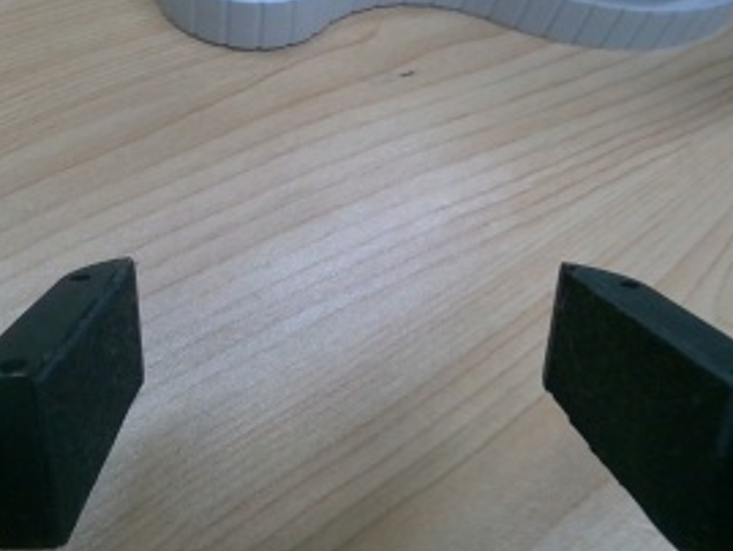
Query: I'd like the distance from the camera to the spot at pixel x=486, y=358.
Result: around 0.140 metres
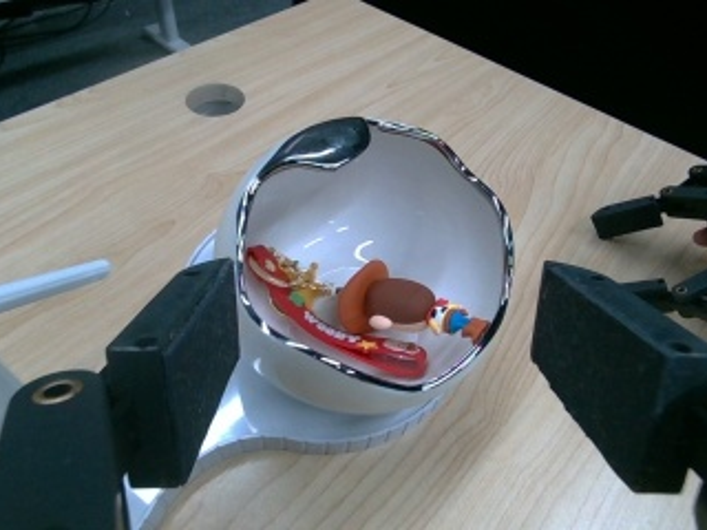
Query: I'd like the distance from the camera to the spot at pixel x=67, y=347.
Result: around 0.256 metres
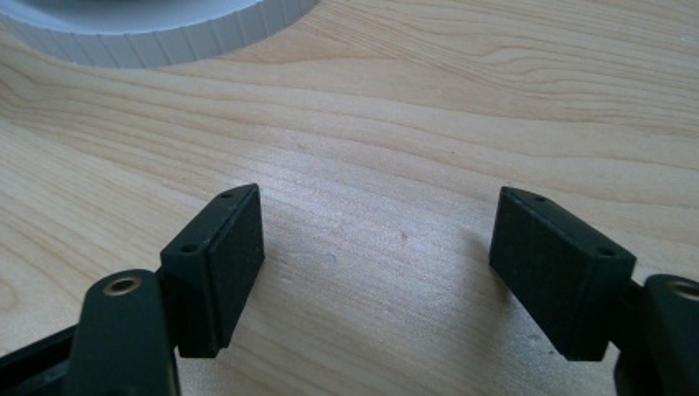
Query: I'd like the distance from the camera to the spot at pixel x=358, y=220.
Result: around 0.110 metres
